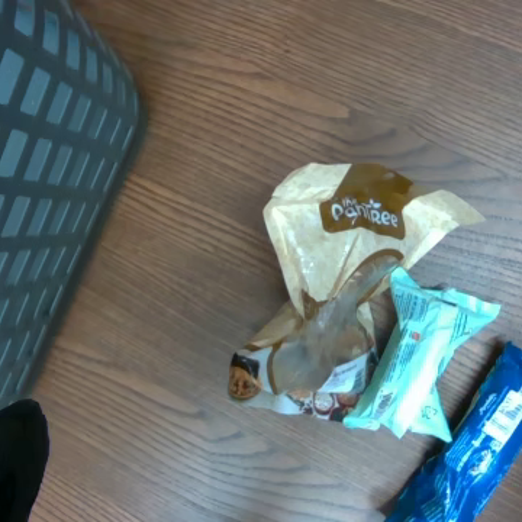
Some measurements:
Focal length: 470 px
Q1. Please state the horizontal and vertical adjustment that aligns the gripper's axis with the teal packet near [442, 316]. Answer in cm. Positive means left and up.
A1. [-10.9, -10.8]

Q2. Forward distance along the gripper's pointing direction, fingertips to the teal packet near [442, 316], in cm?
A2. 21.2

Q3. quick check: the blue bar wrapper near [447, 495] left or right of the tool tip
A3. right

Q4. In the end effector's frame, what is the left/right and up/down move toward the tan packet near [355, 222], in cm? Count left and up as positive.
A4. [-4.4, -4.1]

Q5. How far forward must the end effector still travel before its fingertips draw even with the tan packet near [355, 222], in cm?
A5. 22.2

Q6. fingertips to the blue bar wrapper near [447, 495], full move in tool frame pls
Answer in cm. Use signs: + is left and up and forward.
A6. [-11.5, -22.7, 16.0]

